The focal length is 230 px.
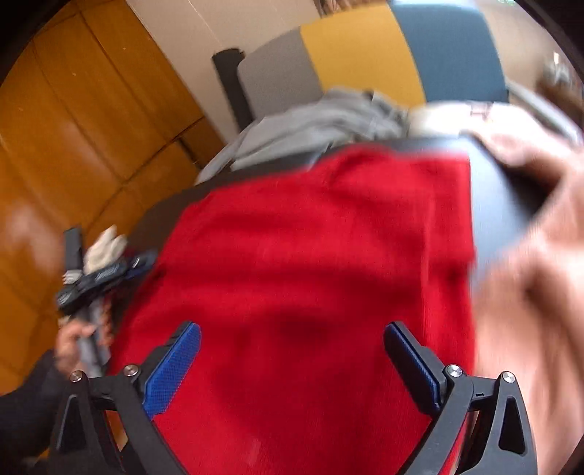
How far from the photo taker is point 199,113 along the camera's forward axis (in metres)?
1.22

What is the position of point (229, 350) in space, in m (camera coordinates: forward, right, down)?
(0.183, -0.056, 0.087)

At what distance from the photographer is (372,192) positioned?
213 mm

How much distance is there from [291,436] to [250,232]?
0.678ft

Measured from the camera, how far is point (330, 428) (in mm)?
111

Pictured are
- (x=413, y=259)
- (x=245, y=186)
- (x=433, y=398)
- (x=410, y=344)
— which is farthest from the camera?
(x=245, y=186)

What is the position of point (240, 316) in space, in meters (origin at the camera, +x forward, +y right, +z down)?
(0.196, -0.047, 0.057)

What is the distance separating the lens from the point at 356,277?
165 millimetres

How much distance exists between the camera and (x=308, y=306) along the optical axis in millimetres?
173

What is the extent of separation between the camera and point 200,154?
1247 mm

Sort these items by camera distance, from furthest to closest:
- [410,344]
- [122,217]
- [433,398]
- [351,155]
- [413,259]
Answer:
[122,217], [351,155], [413,259], [410,344], [433,398]

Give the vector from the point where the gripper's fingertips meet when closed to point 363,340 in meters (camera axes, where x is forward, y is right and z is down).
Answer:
(0.014, 0.049, 0.024)

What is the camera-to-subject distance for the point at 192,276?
265 millimetres

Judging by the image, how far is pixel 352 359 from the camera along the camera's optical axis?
0.14m

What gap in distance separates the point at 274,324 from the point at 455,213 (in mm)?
183

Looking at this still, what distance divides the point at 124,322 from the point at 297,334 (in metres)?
0.33

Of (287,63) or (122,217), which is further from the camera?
(122,217)

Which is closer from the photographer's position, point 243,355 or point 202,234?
point 243,355

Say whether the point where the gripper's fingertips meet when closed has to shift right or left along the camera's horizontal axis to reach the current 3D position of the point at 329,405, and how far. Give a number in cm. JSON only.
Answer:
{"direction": "right", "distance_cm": 2.4}

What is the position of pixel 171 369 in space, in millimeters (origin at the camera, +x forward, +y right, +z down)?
(75, -51, 49)

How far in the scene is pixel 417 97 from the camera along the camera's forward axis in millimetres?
559

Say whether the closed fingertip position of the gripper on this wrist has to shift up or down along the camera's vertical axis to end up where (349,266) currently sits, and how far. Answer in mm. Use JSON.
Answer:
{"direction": "up", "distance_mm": 27}

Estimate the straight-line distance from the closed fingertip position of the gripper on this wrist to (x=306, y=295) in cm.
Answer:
5.1

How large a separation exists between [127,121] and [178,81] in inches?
19.43

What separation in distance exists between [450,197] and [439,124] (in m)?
0.47

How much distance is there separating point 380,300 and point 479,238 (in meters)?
0.12

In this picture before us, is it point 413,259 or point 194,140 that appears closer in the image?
point 413,259
